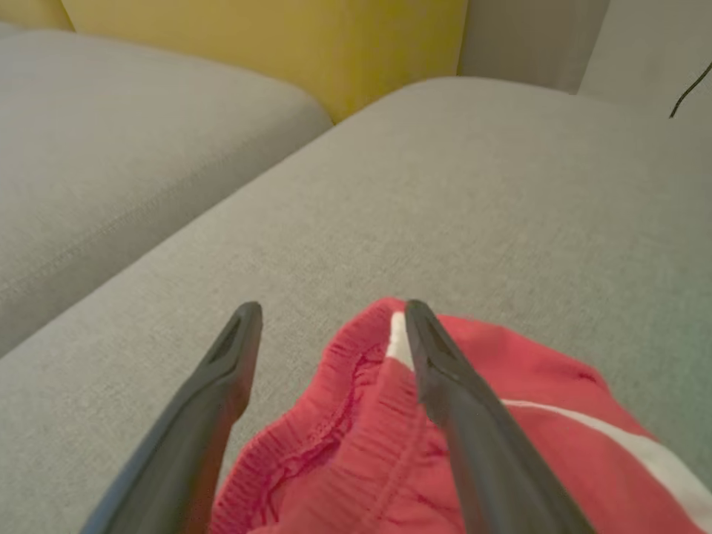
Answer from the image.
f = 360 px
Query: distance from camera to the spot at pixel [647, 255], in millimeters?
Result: The camera is 236 mm from the spot at pixel [647, 255].
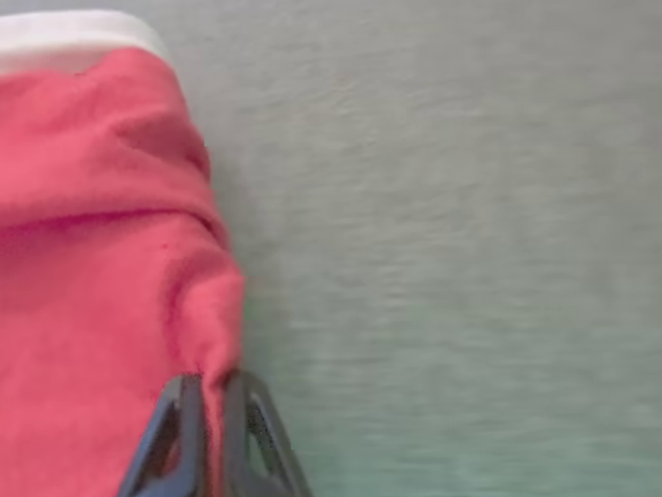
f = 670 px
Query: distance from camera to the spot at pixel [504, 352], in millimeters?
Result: The camera is 138 mm from the spot at pixel [504, 352].
